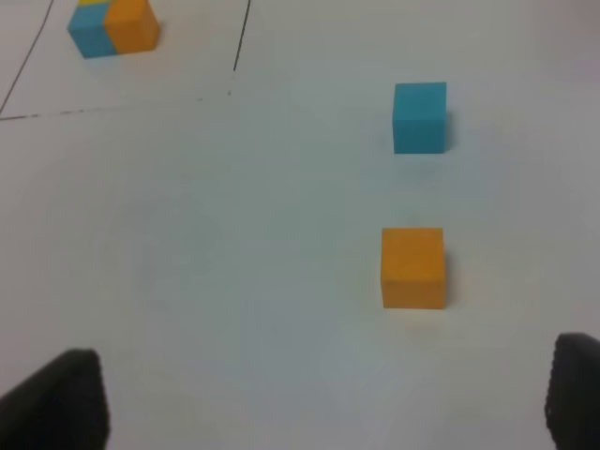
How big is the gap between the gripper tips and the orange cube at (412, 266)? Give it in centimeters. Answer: I'd put it at 25.0 cm.
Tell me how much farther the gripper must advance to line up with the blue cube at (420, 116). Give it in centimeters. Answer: 33.5 cm forward.
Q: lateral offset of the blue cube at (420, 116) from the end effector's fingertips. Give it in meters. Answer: Roughly 0.090 m to the right for the blue cube at (420, 116).
